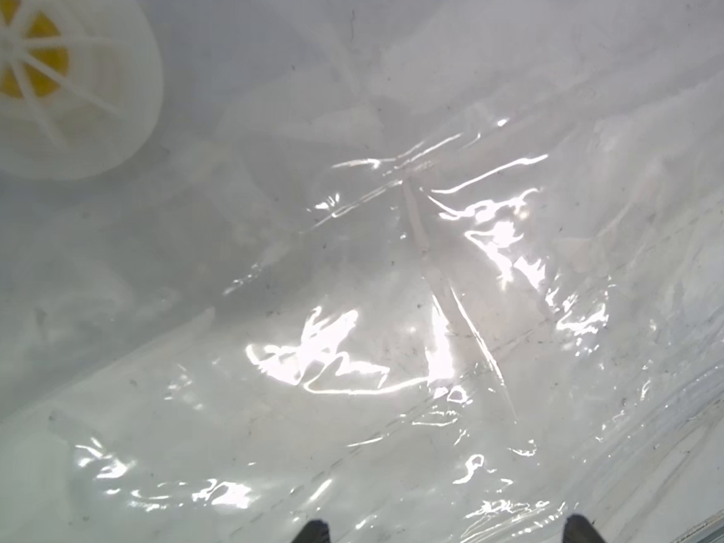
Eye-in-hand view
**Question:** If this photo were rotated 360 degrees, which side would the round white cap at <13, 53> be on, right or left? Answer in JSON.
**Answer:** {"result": "left"}

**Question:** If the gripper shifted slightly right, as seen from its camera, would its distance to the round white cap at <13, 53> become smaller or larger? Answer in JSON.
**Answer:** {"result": "larger"}

